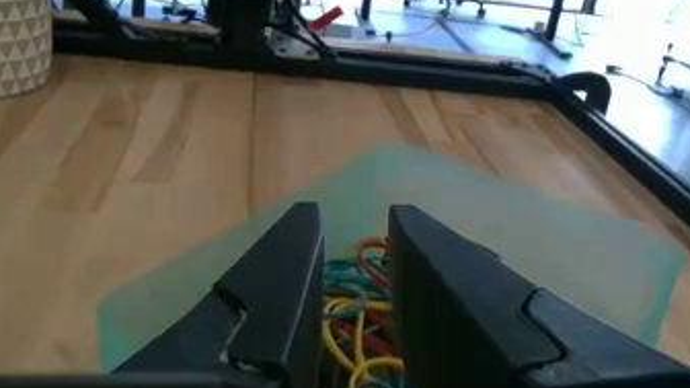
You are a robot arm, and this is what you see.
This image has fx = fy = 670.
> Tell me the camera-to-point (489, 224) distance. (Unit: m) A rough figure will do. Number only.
0.43
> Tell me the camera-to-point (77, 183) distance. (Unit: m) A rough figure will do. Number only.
0.46
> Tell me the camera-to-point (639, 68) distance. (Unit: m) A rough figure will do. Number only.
4.21
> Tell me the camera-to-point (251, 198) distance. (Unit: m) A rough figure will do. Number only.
0.48
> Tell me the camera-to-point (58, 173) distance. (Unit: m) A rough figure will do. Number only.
0.47
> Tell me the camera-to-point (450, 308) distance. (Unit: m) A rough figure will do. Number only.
0.08
